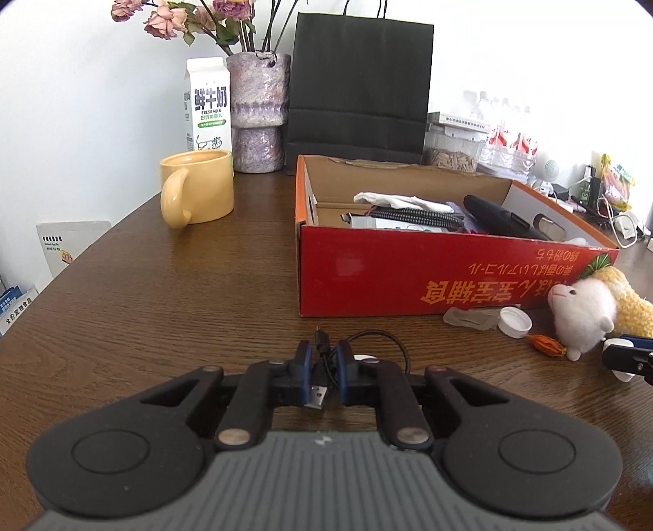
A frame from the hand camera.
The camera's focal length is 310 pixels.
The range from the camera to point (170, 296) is 227 millimetres.
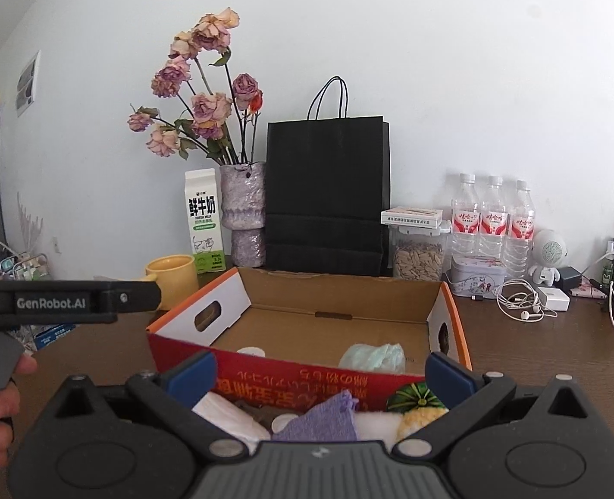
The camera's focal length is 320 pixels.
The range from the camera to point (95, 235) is 1150 millimetres.
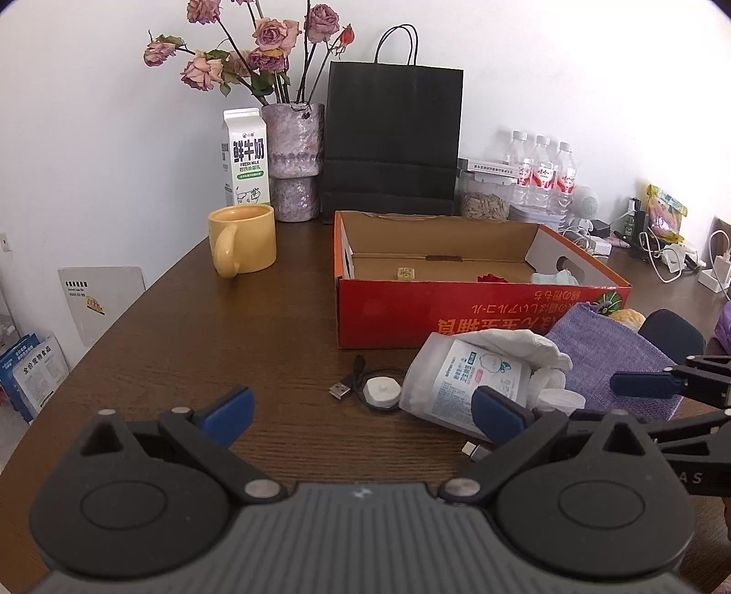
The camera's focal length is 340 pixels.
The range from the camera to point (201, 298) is 384 millimetres.
